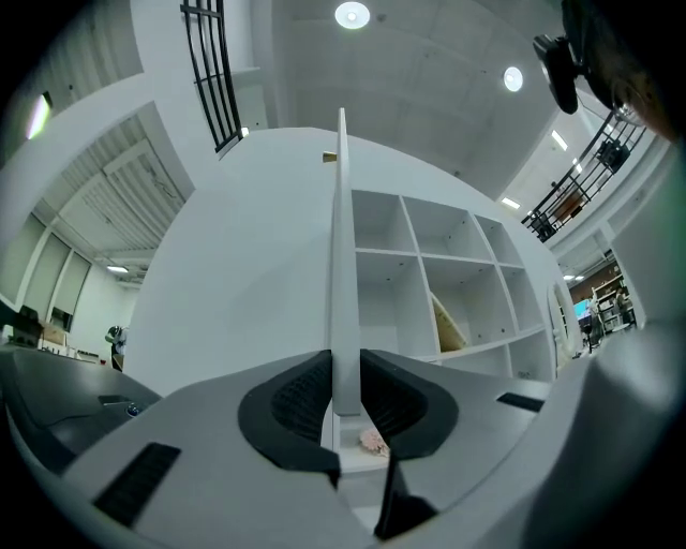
Query: Depth reading at the spot at (445,141), in centimeters?
Result: About 322.1 cm
Query: How far do you reckon the spot at (418,202) is from the spot at (466,187), in centimeters?
Result: About 133.1 cm
Query: Seen from the camera, which is farther off, the spot at (309,189) or the spot at (418,202)?
Result: The spot at (309,189)
Query: What is the true 3D distance from the spot at (309,189) to the spot at (390,137), in centimeters?
Result: About 421.9 cm
Query: Of the two, the spot at (466,187) and the spot at (390,137), which one is farther back?
Result: The spot at (390,137)
Query: What's the straight distance from the spot at (445,141) over to the spot at (375,284), in centimeters?
Result: About 516.7 cm
Query: How far is the spot at (402,179) from where the picture was taken, in centimeters?
Result: About 119.9 cm
